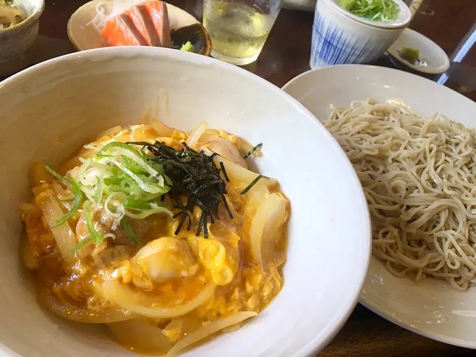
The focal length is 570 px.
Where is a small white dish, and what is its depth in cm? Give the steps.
Pixel: (426, 53)
Edges: (393, 42), (449, 66)
Apparent size = √((449 − 393)² + (66 − 42)²) = 61 px
True size ≈ 7.2 cm
Distance = focal length × true size ÷ apparent size = 570 × 7.2 ÷ 61 = 67.3 cm
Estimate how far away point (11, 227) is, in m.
0.346
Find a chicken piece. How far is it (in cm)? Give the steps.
Pixel: (166, 259)
Edges: (132, 258), (195, 260)
Apparent size = √((195 − 132)² + (260 − 258)²) = 63 px
True size ≈ 3.7 cm
Distance = focal length × true size ÷ apparent size = 570 × 3.7 ÷ 63 = 33.5 cm
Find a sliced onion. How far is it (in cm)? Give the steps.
Pixel: (149, 303)
Edges: (103, 296), (207, 300)
Apparent size = √((207 − 103)² + (300 − 296)²) = 104 px
True size ≈ 6.0 cm
Distance = focal length × true size ÷ apparent size = 570 × 6.0 ÷ 104 = 32.9 cm
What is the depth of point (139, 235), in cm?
35.0
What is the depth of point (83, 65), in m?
0.373
